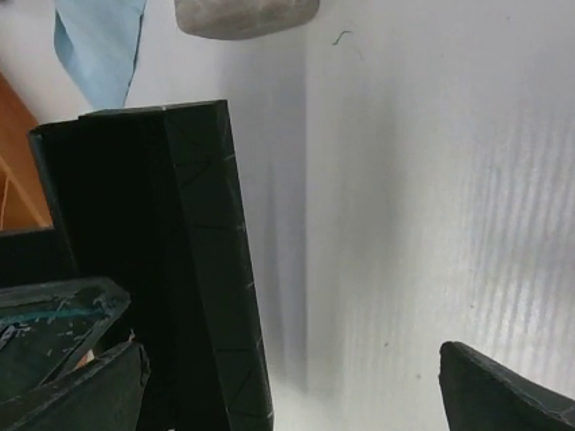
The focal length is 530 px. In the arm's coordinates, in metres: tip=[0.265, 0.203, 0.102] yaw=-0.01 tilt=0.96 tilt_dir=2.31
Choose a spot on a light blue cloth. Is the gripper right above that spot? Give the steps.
Light blue cloth: at (98, 0)
Spot straight below the gripper: (449, 295)
Error right in the image: about -0.232 m
Error up in the image: about 0.148 m
Image right, in the arm's axes = (cos(yaw), sin(yaw)) = (cos(-0.01), sin(-0.01)) = (1.000, -0.010)
Image up, in the arm's axes = (-sin(yaw), cos(yaw)) = (0.010, 1.000)
Move = error right * image right + error up * image up = -0.232 * (1.000, -0.010) + 0.148 * (0.010, 1.000) = (-0.231, 0.150) m
Goal = tip + move = (0.265, 0.203) + (-0.231, 0.150) = (0.034, 0.353) m
Distance to move = sqrt((-0.231)^2 + 0.150^2) = 0.275 m
Lined up (within 0.02 m)? 0.275 >= 0.02, so no
